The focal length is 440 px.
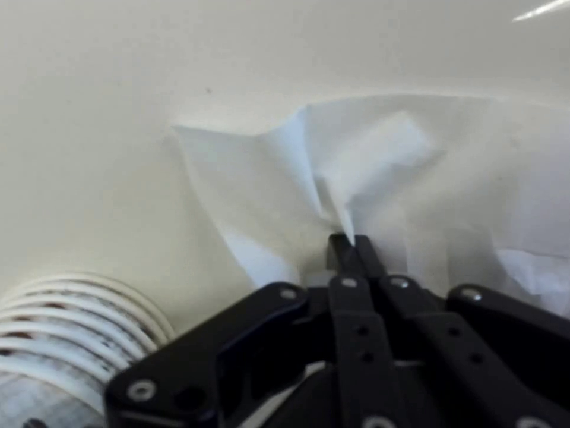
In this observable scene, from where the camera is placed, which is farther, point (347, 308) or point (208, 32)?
point (208, 32)

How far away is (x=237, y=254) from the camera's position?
0.18 metres

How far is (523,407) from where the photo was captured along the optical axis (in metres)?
0.07

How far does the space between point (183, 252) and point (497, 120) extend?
13.0 cm

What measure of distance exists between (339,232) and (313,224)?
10mm

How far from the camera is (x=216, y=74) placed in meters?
0.15

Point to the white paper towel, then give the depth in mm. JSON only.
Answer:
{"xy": [443, 178], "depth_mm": 168}

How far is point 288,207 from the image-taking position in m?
0.17

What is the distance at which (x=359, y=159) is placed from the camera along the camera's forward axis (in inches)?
6.41

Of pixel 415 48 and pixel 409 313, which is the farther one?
pixel 415 48

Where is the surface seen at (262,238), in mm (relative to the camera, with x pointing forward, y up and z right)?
(174, -10, -9)

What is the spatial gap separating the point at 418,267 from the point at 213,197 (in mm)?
85

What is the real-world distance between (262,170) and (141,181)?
4.7 cm

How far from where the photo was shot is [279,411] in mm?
84

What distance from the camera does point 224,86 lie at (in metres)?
0.16

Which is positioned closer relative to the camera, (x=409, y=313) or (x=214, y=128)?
(x=409, y=313)

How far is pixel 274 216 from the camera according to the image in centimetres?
17.0

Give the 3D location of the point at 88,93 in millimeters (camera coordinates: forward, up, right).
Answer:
(155, 44, -71)
